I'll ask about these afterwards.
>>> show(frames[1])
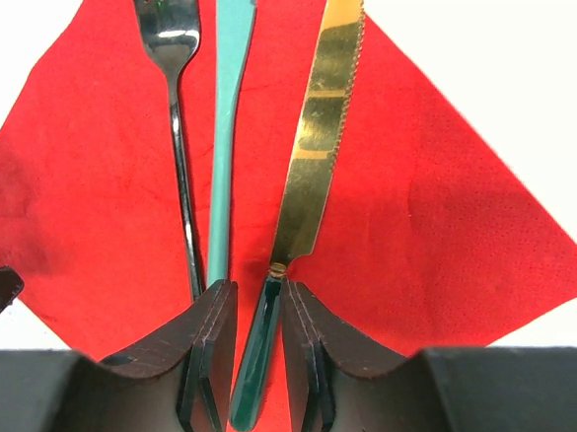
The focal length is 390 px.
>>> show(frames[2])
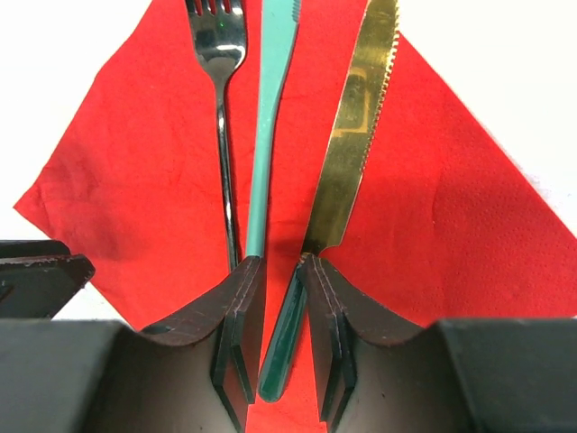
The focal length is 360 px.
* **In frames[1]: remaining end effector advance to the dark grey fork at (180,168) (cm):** 3.8
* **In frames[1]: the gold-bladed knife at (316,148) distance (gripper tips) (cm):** 5.6
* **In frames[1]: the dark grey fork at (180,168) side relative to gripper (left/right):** left
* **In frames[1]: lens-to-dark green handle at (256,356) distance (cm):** 16.6
